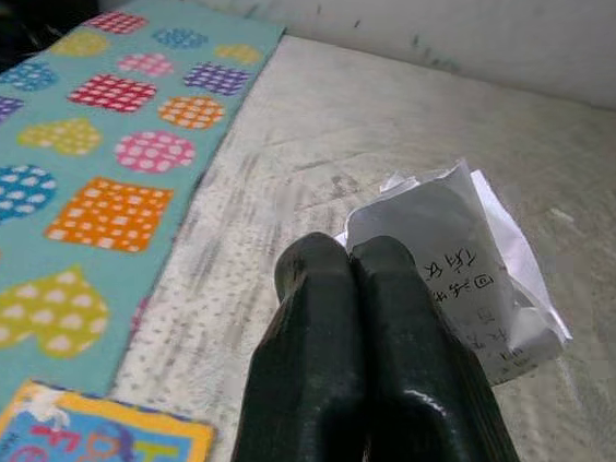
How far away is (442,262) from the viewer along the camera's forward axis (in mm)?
112

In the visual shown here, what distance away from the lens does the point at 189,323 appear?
19.70 inches

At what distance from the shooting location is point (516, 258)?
115mm

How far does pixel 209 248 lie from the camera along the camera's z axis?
1.947 ft

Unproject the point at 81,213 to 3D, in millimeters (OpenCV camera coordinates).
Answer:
(-301, -23, 594)

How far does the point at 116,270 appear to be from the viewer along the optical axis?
0.534m

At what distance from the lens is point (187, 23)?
3.767ft

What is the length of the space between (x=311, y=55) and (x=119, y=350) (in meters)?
0.952

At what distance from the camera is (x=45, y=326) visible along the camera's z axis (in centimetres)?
46.4

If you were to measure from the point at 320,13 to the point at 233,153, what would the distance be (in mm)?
703

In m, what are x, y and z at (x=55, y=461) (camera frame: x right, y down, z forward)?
(-0.208, 0.190, 0.367)

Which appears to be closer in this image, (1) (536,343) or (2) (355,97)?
(1) (536,343)

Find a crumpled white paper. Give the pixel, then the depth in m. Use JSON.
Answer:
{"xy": [474, 270], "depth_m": 0.111}

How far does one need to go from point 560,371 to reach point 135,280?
0.527 meters

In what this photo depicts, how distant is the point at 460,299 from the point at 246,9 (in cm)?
134.5

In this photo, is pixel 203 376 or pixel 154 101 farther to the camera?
pixel 154 101

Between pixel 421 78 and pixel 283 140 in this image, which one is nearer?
pixel 283 140

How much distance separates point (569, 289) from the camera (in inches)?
26.15
